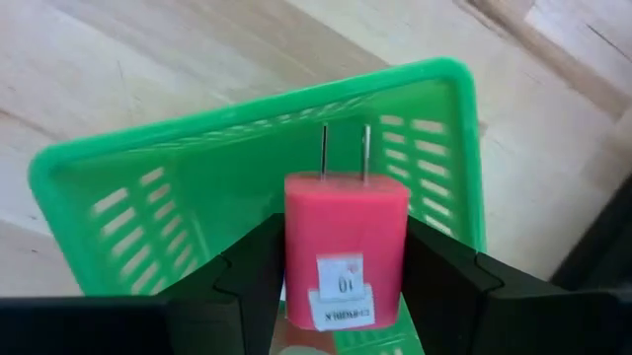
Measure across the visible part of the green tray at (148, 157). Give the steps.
Real size ≈ 11.5 cm
Edge pixels: (42, 210), (478, 151)
Apparent size = sqrt((478 - 42)^2 + (210 - 151)^2) = 440 px
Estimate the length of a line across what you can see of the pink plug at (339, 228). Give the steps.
Real size ≈ 3.1 cm
Edge pixels: (285, 228), (405, 228)
Apparent size = 405 - 285 = 120 px
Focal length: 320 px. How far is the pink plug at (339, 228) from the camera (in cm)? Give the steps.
Distance from the camera = focal length * real size / apparent size = 320 * 3.1 / 120 = 8.3 cm
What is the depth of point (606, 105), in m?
0.148
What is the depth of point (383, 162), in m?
0.142
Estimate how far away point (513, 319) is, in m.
0.051
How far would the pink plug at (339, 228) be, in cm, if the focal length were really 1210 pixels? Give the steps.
Distance from the camera = focal length * real size / apparent size = 1210 * 3.1 / 120 = 31.3 cm
